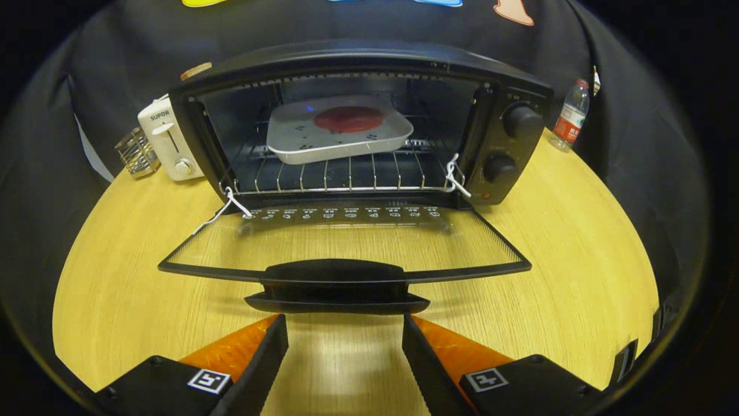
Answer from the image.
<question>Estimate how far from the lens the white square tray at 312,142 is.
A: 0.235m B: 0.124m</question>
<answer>A</answer>
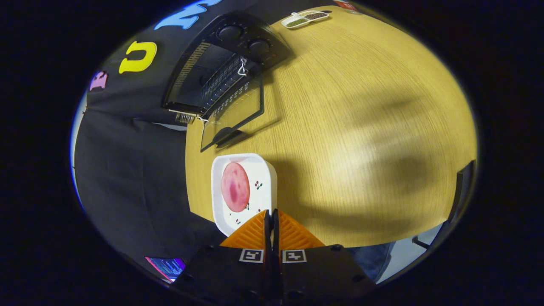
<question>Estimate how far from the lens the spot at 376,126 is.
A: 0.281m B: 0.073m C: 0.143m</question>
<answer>C</answer>
